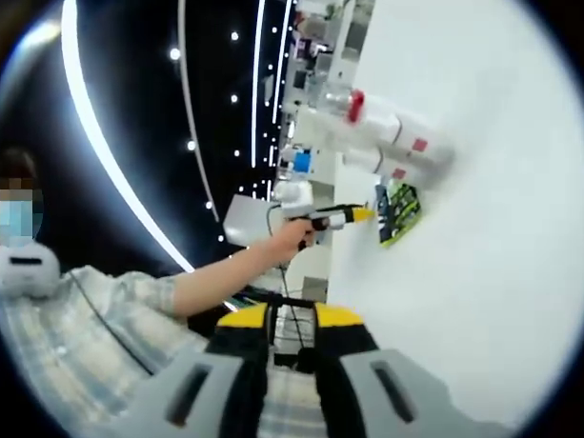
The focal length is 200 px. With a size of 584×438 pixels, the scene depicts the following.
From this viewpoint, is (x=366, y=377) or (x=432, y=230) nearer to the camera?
(x=366, y=377)

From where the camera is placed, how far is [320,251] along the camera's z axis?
2.19 m

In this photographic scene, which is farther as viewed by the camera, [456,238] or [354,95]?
[354,95]

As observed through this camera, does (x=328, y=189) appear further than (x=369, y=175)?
Yes

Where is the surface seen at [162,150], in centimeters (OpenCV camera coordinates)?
(-189.4, -99.4, 235.1)

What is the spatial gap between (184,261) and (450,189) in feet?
11.86

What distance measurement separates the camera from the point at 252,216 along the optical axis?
4.70 m

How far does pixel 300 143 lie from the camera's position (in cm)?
25.4

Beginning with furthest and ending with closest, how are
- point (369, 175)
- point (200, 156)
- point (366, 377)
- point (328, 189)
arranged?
point (328, 189), point (200, 156), point (369, 175), point (366, 377)

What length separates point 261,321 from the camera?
0.289 ft

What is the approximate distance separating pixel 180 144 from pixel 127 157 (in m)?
1.08

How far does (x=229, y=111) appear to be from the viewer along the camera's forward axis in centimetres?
374.0

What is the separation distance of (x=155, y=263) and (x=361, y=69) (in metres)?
3.60

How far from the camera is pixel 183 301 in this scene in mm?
334

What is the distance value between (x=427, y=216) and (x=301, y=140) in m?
0.19

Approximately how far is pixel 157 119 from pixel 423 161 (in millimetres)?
2980

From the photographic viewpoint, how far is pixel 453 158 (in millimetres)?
165

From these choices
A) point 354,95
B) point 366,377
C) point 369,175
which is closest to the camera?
point 366,377

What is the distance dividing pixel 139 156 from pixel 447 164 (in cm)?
290.7

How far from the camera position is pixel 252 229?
4592mm

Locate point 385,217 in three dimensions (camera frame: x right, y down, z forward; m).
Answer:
(0.163, -0.002, 0.323)

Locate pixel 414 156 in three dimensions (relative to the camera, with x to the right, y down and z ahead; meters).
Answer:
(0.145, -0.073, 0.195)

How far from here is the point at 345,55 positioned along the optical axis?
5.384 ft
